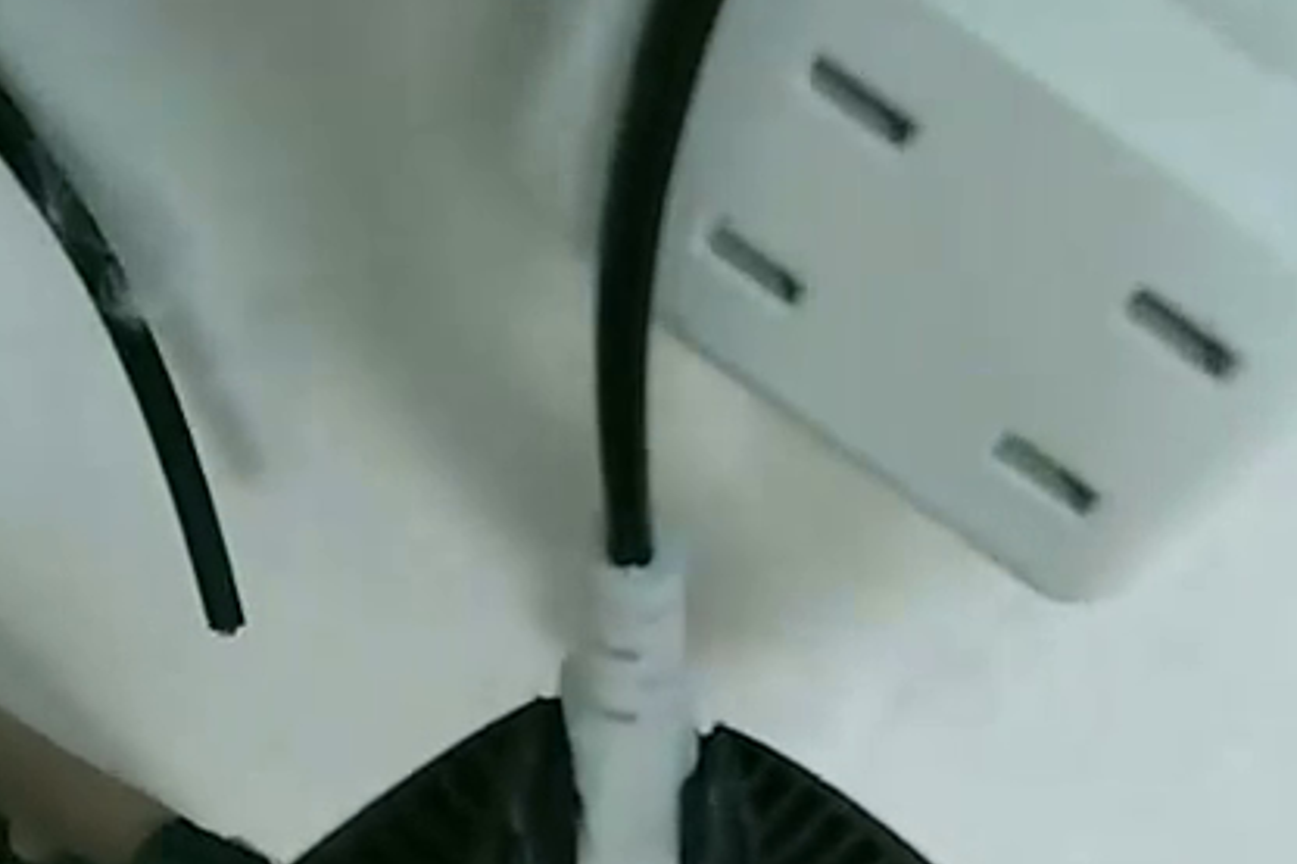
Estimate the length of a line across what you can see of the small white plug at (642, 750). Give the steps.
Real size ≈ 1.1 cm
Endpoints: (572, 752), (697, 750)
Size in pixels = √((697 − 572)² + (752 − 750)²) = 125 px
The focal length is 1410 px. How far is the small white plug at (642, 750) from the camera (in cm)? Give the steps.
Distance = focal length × real size ÷ size in pixels = 1410 × 1.1 ÷ 125 = 12.4 cm
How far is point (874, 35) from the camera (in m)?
0.078
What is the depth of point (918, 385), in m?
0.090
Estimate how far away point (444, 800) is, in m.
0.116
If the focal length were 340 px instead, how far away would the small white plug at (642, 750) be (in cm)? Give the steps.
Distance = focal length × real size ÷ size in pixels = 340 × 1.1 ÷ 125 = 3.0 cm
